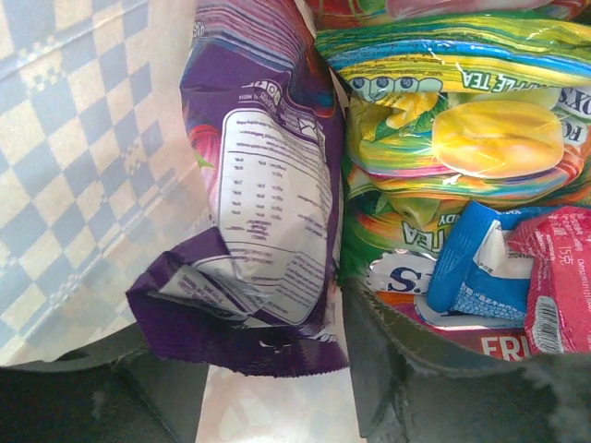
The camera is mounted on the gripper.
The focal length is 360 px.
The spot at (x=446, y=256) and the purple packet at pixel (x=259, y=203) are 10 cm apart.
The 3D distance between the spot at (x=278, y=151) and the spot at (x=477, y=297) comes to 11 cm.
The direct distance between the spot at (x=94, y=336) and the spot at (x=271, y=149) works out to 18 cm.
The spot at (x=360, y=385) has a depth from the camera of 10 cm.
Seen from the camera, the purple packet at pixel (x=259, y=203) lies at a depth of 10 cm.
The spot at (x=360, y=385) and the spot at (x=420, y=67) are 11 cm apart.
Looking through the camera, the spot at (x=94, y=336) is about 21 cm away.
